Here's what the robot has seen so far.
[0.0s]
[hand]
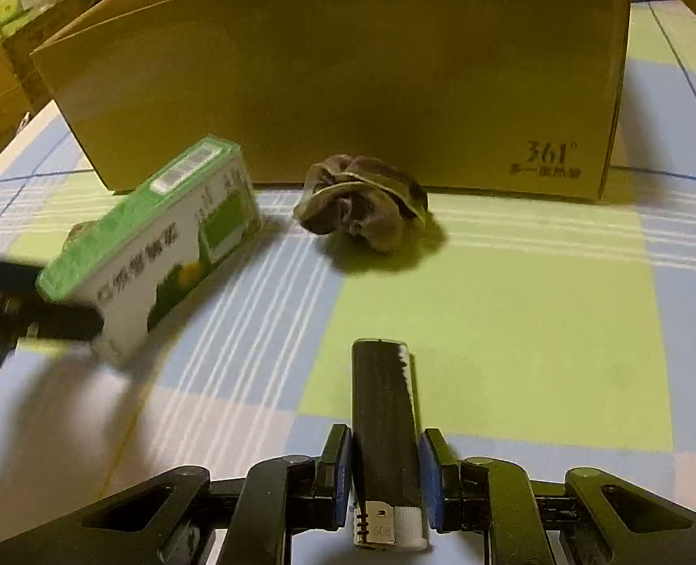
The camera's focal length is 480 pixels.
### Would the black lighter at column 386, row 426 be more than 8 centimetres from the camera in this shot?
yes

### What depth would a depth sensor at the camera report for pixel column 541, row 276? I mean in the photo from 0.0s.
21.0 centimetres

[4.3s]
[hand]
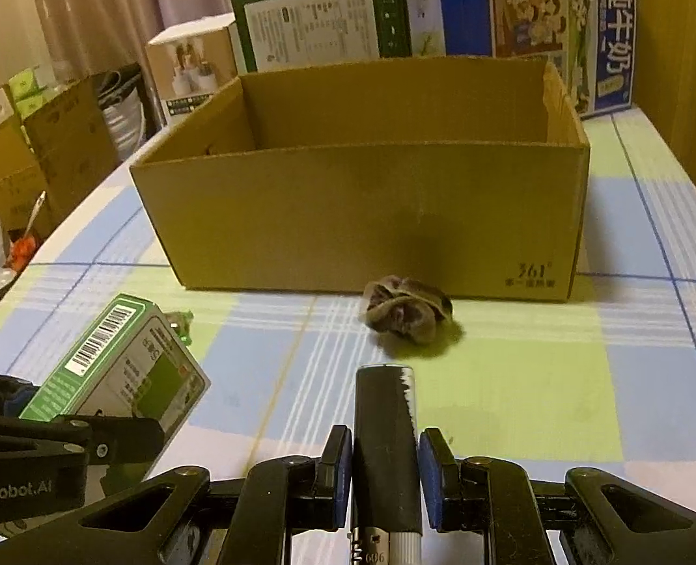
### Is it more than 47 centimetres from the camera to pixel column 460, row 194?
no

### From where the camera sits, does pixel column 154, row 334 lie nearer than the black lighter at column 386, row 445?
no

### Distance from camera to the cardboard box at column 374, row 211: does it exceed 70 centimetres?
no

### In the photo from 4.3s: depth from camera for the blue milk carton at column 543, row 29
49.1 centimetres

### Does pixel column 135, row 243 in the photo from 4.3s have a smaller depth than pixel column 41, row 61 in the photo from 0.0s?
no

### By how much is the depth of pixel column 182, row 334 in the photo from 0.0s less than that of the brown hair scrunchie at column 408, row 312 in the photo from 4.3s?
8.5 centimetres

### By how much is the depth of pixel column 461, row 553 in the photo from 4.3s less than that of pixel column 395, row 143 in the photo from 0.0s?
3.4 centimetres

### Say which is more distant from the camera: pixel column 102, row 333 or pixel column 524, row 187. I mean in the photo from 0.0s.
pixel column 524, row 187

